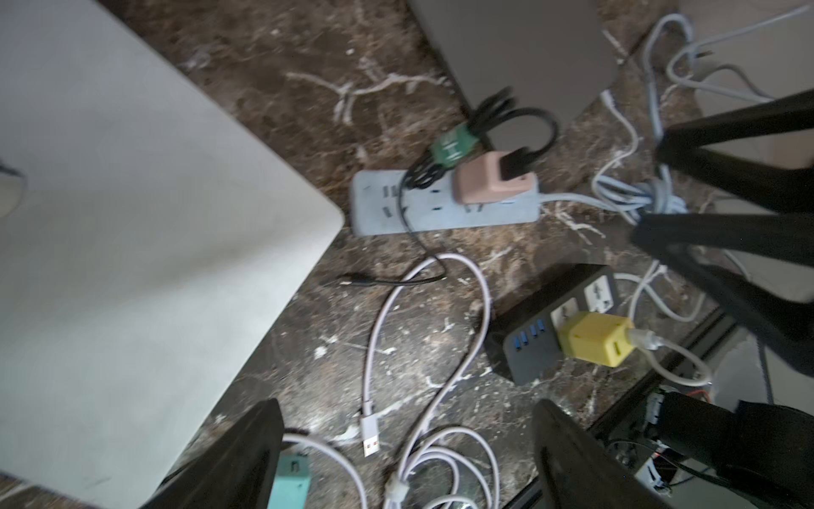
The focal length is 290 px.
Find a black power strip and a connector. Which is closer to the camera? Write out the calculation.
Black power strip: at (524, 350), depth ≈ 25.5 cm
Connector: at (369, 425), depth ≈ 22.4 cm
Depths: 22.4 < 25.5
Closer: connector
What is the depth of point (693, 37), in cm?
41.6
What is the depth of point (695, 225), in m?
0.108
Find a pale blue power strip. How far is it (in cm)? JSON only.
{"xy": [433, 211], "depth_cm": 22.6}
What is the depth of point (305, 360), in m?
0.213
